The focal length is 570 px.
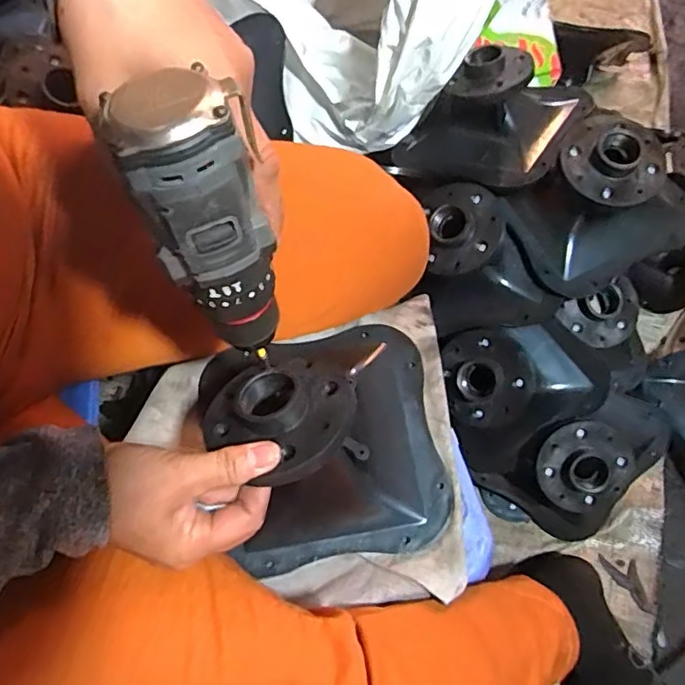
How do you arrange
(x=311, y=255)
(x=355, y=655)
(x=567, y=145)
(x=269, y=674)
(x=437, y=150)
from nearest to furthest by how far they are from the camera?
(x=269, y=674) < (x=355, y=655) < (x=311, y=255) < (x=567, y=145) < (x=437, y=150)

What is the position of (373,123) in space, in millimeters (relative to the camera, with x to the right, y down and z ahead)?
(34, -241, 622)

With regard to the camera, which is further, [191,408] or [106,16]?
[191,408]

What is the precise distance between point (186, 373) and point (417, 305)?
215mm

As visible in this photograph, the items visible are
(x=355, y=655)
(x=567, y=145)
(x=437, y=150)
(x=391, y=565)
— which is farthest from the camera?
(x=437, y=150)

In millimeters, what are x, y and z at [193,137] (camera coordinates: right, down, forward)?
(-57, -78, 214)

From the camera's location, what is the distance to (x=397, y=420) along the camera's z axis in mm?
464

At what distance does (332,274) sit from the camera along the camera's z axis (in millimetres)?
478

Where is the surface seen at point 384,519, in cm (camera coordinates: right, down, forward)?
(3.2, 13.5, 43.1)

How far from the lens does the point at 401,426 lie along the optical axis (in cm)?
46.3

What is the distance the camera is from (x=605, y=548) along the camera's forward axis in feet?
2.197

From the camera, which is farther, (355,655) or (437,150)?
(437,150)

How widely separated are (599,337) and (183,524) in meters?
0.488

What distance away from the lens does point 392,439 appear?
45.7 cm

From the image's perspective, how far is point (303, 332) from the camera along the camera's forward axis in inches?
18.96

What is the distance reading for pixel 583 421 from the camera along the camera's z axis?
0.586 meters

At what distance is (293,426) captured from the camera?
345 millimetres

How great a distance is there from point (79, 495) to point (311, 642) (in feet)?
0.505

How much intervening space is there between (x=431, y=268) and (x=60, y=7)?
15.84 inches

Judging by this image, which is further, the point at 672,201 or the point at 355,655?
the point at 672,201

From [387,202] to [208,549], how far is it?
0.310m

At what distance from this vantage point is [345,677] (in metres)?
0.312

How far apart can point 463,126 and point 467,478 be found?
0.395 m
